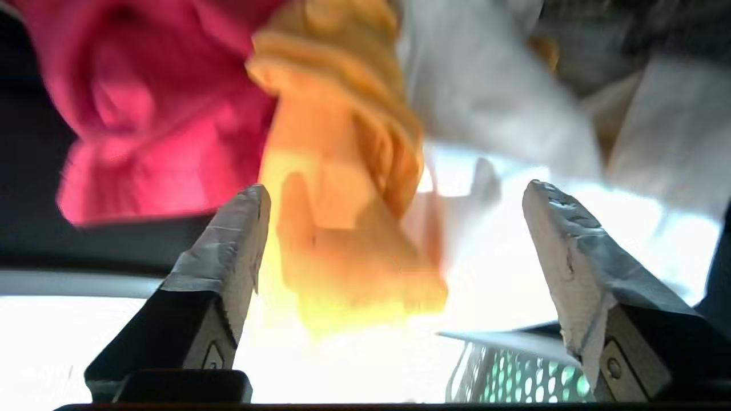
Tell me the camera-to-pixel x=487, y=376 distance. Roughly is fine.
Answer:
It's about 580 millimetres away.
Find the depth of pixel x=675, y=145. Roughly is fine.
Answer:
Roughly 198 millimetres from the viewpoint.
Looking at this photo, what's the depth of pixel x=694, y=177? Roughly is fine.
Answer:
The camera is 192 millimetres from pixel x=694, y=177.
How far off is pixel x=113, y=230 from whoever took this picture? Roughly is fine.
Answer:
It's roughly 182 millimetres from the lens.
